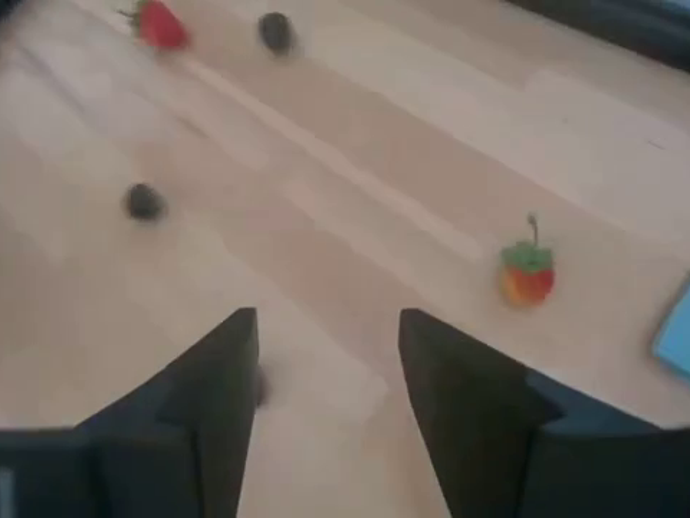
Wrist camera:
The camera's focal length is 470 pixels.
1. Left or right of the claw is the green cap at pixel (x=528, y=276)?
Right
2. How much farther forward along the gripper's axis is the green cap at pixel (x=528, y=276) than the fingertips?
Roughly 11.7 cm
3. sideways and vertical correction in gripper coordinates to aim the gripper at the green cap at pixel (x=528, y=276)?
Right: 10.6 cm; down: 3.3 cm
